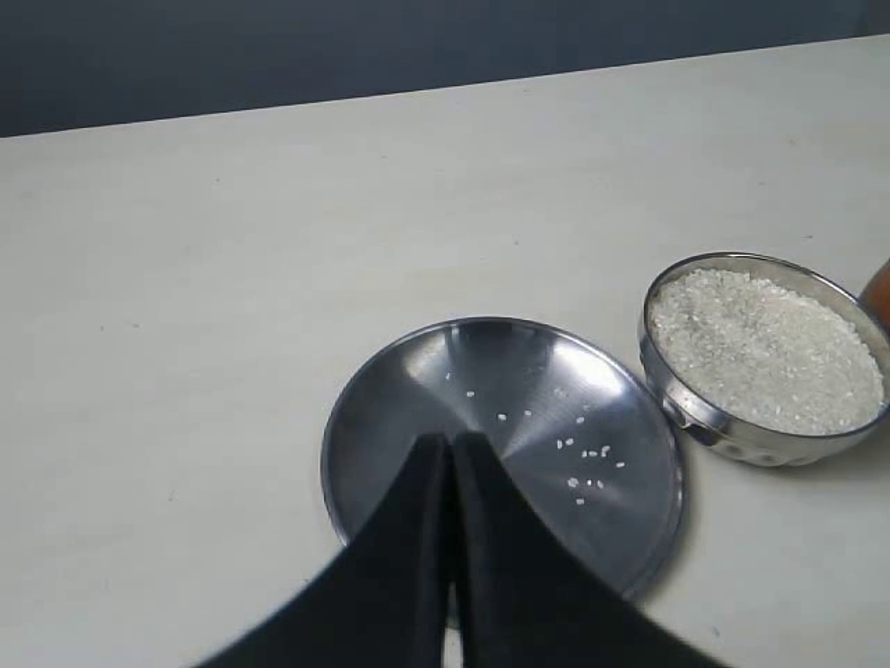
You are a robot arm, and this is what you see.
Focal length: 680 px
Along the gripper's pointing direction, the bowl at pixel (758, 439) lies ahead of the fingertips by 21 centimetres.
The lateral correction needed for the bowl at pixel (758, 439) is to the right.
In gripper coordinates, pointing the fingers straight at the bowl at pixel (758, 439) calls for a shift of 16 centimetres right and 12 centimetres down.
